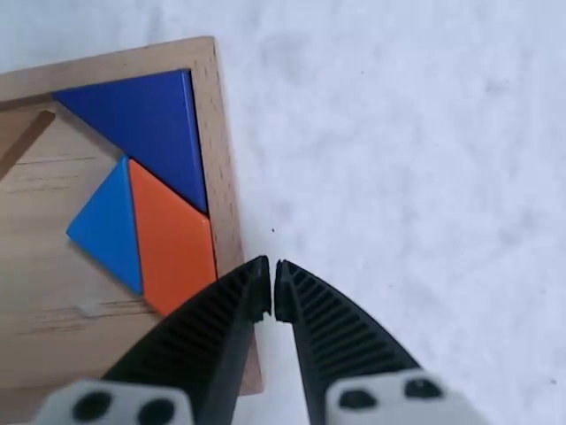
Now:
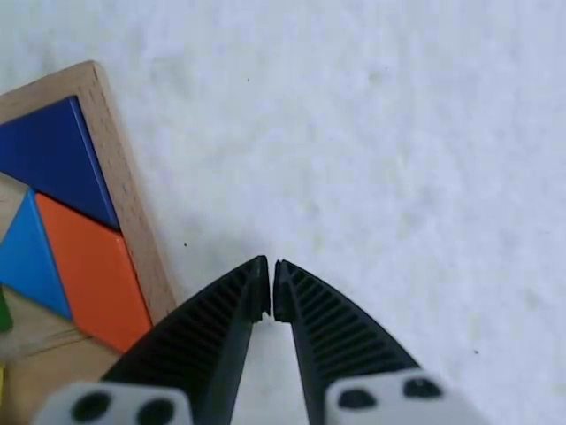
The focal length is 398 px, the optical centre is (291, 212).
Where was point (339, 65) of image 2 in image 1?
[456, 70]
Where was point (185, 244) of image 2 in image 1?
[272, 230]
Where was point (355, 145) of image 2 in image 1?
[460, 154]
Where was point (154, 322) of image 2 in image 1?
hidden
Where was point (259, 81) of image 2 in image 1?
[371, 74]
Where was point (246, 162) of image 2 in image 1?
[345, 155]
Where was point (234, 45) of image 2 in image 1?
[351, 34]
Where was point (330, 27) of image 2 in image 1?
[453, 29]
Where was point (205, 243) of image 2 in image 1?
[291, 232]
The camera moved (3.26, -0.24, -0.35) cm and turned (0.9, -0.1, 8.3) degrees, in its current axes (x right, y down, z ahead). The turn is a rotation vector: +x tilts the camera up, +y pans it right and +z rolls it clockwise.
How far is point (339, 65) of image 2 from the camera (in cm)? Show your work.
In image 1: (456, 70)
Lens distortion: small
With the camera's turn undone = (456, 70) rotated by (-0.9, 0.1, -8.3) degrees = (434, 55)
Shift in x = 434 - 339 = 95 px
Pixels from centre = 434 - 291 = 143 px
Depth = (focal length * move right - pixels from centre * move ahead) / shift = (398 * 3.26 - 143 * (-0.35)) / 95 = (1297.48 - (-50.05)) / 95 = 1347.53 / 95 = 14.2 cm
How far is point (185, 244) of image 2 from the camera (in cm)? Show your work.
In image 1: (272, 230)
Lens distortion: small
With the camera's turn undone = (272, 230) rotated by (-0.9, 0.1, -8.3) degrees = (276, 239)
Shift in x = 276 - 185 = 91 px
Pixels from centre = 276 - 291 = -15 px
Depth = (focal length * move right - pixels from centre * move ahead) / shift = (398 * 3.26 - (-15) * (-0.35)) / 91 = (1297.48 - 5.25) / 91 = 1292.23 / 91 = 14.2 cm
